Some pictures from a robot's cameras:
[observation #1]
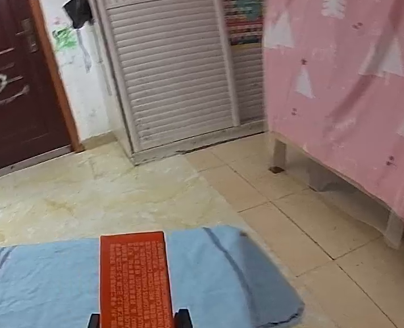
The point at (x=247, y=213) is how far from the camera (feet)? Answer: 5.5 ft.
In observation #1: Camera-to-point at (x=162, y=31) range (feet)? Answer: 6.7 ft.
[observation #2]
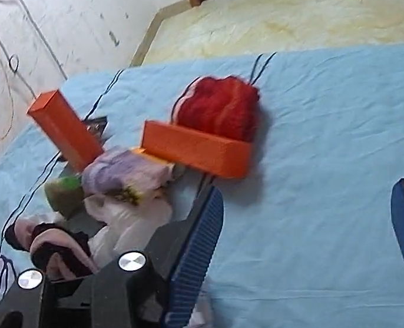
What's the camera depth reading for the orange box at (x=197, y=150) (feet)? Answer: 0.8 ft.
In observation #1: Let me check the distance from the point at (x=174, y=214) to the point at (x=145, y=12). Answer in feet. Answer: 4.0 ft.
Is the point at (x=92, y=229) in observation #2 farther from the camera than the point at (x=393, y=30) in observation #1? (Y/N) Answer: N.
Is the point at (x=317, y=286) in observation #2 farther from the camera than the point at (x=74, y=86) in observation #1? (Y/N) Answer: N.
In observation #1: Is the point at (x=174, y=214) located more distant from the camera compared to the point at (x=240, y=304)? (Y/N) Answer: Y.
